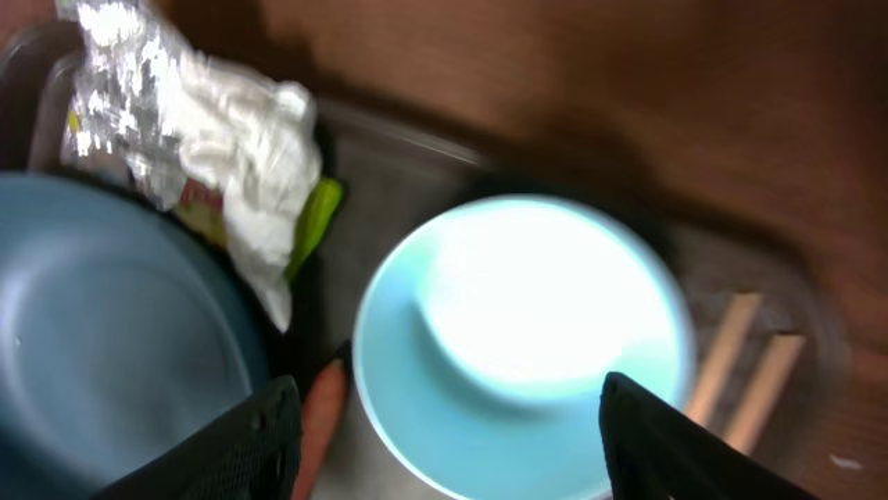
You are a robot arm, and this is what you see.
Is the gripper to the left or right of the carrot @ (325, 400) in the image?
right
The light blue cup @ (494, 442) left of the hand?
No
